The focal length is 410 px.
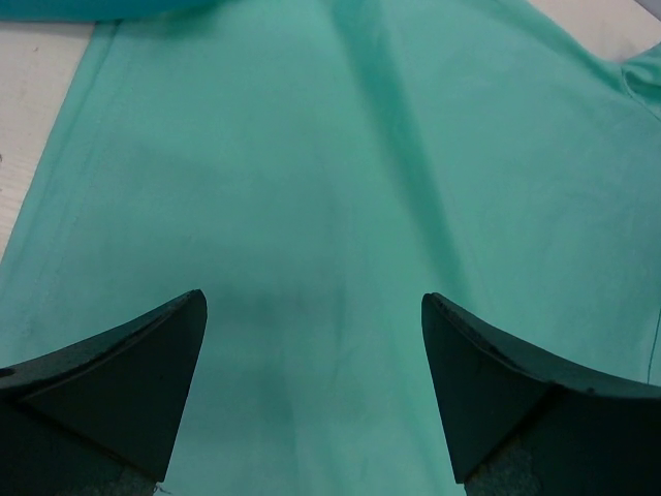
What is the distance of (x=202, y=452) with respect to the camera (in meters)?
0.22

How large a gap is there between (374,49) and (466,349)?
22.5 cm

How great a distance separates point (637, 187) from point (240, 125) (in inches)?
14.23

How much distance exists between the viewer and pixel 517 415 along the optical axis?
7.4 centimetres

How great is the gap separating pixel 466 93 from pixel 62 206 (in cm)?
26.5

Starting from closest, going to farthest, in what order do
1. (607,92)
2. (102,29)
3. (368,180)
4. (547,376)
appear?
(547,376) < (102,29) < (368,180) < (607,92)

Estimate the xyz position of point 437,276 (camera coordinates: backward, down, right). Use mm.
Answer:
(-278, 16, 75)

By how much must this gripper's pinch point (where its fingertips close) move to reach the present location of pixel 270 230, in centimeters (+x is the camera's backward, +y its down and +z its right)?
(-8.4, -3.0, -2.8)

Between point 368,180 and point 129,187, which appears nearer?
point 129,187

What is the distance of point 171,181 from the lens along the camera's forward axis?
21.3 centimetres

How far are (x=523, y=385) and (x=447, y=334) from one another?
0.04 m

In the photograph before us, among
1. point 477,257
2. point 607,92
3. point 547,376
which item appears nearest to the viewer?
point 547,376

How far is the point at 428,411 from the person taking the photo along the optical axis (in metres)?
0.27

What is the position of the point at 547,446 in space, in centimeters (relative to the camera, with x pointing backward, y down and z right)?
(-6.4, 3.1, 3.5)

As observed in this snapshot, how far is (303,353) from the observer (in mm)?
240

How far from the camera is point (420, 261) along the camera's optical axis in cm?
27.3

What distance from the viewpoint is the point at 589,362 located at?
0.34 metres

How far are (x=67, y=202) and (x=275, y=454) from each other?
0.569 feet

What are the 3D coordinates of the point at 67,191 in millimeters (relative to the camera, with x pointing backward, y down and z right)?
(-195, -30, -126)

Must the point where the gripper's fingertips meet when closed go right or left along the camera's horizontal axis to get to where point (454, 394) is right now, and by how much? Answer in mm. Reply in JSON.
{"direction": "right", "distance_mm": 40}

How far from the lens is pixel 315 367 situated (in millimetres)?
242

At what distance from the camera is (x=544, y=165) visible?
32.1cm

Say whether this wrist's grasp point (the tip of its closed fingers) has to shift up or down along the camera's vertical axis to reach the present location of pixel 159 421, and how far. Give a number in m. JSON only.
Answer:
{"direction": "down", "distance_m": 0.029}

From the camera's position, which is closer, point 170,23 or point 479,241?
point 170,23

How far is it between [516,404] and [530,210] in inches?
10.86

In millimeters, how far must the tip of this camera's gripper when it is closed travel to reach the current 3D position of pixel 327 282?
97
